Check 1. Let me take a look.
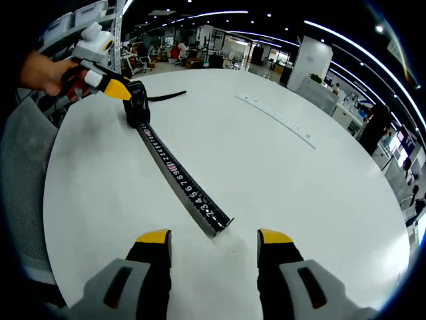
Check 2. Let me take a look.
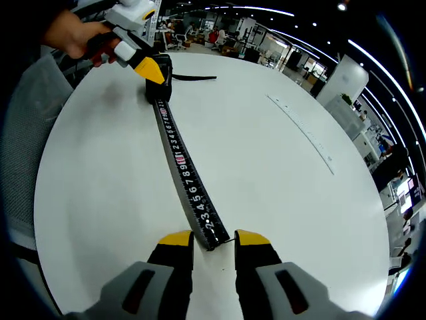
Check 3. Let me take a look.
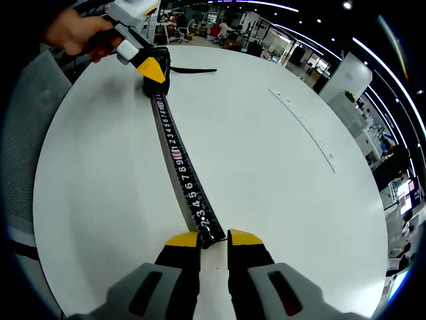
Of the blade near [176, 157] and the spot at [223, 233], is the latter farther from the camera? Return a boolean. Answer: false
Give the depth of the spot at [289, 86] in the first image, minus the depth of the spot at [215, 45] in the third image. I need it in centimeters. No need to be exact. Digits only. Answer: 89
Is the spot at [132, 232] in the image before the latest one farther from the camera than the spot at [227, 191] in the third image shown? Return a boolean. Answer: false
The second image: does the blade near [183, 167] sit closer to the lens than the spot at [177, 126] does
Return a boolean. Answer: true
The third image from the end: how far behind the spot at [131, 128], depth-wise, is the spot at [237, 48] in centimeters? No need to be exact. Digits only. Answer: 380
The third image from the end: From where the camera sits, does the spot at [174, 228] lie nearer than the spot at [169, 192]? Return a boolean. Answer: true
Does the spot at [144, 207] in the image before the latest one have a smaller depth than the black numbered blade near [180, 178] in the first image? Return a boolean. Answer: true
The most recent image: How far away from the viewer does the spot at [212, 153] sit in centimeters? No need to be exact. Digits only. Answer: 18
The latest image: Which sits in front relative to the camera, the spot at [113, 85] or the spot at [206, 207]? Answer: spot at [206, 207]
